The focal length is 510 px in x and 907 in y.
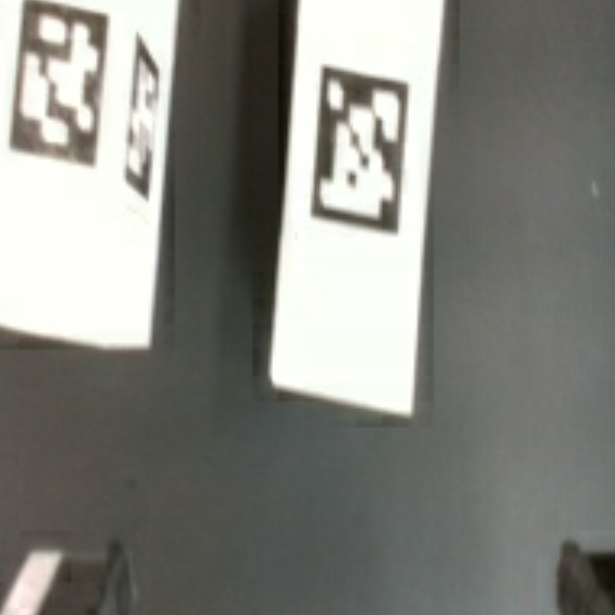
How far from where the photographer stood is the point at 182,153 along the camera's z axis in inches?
5.57

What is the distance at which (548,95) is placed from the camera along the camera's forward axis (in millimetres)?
144

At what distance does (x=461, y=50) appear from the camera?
0.144m

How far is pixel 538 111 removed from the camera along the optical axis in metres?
0.144

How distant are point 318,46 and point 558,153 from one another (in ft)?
0.245

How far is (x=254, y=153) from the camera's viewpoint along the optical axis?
0.142 meters

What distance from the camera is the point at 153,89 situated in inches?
5.18

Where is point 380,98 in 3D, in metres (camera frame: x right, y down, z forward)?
(0.016, -0.026, 0.113)

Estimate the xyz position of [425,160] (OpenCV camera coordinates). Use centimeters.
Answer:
(2.6, -1.8, 11.2)

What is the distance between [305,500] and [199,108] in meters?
0.067

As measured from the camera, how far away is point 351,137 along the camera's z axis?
0.112 meters

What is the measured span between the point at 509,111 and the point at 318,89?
6.2 centimetres

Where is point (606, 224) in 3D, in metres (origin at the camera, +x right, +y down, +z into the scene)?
(0.083, -0.013, 0.143)

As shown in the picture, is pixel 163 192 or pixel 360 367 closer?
pixel 360 367

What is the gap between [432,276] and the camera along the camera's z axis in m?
0.142

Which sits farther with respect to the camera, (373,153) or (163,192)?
(163,192)

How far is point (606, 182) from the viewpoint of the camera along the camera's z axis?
14.3cm

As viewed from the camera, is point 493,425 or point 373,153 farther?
point 493,425

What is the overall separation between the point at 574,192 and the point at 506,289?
0.081 ft

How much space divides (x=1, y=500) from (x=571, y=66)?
0.170m
